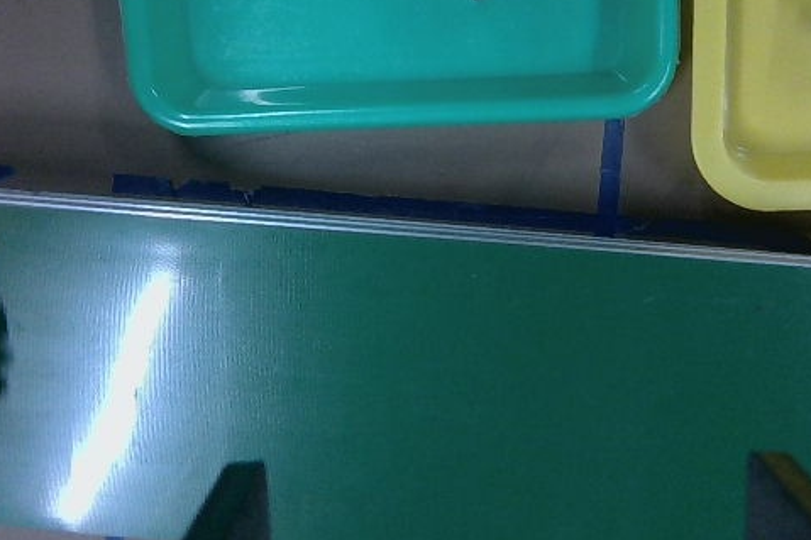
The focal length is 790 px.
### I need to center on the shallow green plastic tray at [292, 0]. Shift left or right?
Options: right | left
left

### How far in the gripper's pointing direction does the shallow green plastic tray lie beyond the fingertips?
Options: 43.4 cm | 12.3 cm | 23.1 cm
23.1 cm

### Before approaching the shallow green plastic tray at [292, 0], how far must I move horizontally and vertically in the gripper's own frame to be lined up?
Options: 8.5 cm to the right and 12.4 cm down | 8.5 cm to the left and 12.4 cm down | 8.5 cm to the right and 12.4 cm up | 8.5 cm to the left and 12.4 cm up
8.5 cm to the left and 12.4 cm up

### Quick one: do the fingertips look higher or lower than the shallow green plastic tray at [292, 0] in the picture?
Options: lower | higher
lower

